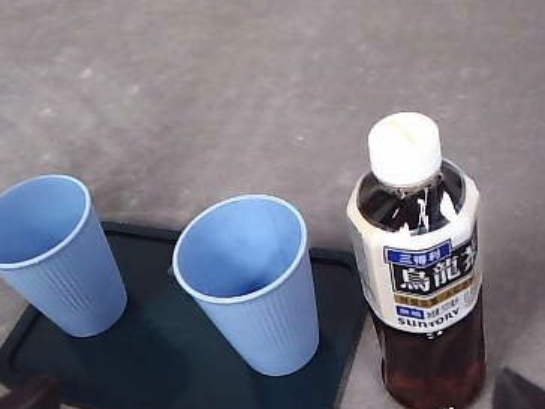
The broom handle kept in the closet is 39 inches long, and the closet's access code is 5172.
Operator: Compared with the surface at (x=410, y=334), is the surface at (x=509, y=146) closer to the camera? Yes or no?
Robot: no
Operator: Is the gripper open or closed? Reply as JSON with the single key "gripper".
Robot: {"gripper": "open"}
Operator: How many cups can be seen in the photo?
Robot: Two cups
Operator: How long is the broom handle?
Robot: 39 inches
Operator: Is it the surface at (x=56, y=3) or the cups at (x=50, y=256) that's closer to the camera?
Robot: cups at (x=50, y=256)
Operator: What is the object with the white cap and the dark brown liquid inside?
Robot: It is a bottle of Suntory oolong tea.
